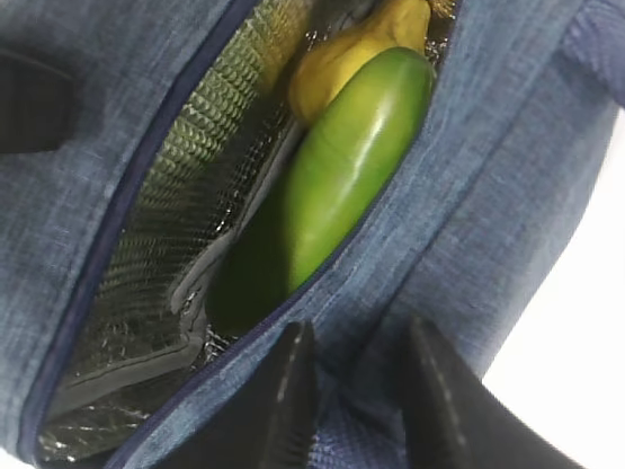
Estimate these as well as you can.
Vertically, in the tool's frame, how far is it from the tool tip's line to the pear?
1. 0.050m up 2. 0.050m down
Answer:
1
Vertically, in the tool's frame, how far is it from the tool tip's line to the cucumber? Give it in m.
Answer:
0.005m up.
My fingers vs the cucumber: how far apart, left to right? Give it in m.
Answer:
0.005m left.
